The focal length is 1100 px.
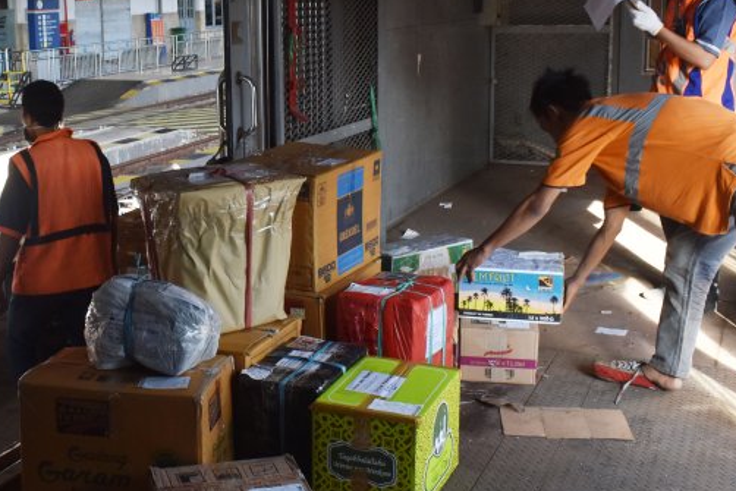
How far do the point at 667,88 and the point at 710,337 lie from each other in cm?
139

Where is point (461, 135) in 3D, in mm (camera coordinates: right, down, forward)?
(846, -999, 9988)

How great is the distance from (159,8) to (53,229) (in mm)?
23122

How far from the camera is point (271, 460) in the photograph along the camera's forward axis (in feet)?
11.8

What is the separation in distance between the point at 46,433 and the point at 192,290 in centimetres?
70

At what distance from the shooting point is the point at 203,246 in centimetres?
394

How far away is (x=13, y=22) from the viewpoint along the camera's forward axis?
2143 centimetres

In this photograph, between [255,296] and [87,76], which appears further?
[87,76]

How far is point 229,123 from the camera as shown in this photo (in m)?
5.82

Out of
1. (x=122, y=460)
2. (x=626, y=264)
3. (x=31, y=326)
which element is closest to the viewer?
(x=122, y=460)

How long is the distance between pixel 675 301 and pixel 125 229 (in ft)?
7.82

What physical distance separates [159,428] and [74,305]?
1.04m

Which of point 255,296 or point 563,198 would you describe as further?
point 563,198

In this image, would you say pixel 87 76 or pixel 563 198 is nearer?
pixel 563 198

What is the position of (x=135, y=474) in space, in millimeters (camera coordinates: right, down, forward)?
(-772, 759, 3657)

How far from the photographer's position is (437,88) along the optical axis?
9.09 metres

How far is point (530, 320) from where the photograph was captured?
5.05 metres

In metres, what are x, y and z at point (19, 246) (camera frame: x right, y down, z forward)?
(-1.40, 0.01, 4.39)

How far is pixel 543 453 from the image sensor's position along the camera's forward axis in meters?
4.39

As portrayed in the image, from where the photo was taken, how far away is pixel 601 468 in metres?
4.26

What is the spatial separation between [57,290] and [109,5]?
2141 cm

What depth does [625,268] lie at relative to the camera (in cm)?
713

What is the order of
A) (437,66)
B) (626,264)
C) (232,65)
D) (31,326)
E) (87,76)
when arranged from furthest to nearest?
(87,76)
(437,66)
(626,264)
(232,65)
(31,326)
